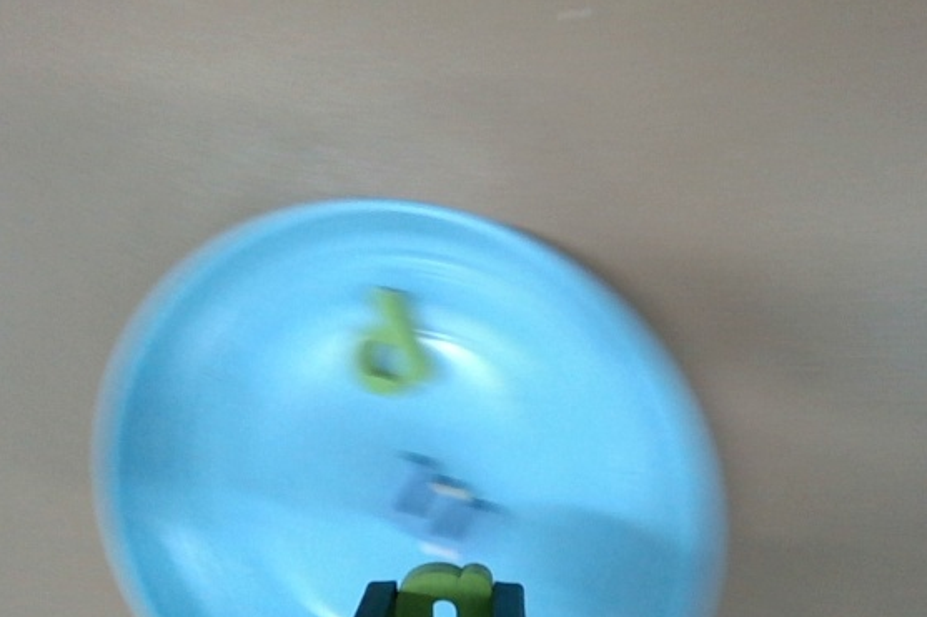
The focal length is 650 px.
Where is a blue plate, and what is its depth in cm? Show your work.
Position in the image: (272, 483)
Edges: (97, 444), (709, 441)
Apparent size = √((709 - 97)² + (444 - 441)²) = 612 px
Actual size ≈ 20.7 cm
Distance from the camera = focal length × actual size / apparent size = 650 × 20.7 / 612 = 22.0 cm
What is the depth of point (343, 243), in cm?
20.1
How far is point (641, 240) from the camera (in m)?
0.198
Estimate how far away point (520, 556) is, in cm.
22.4
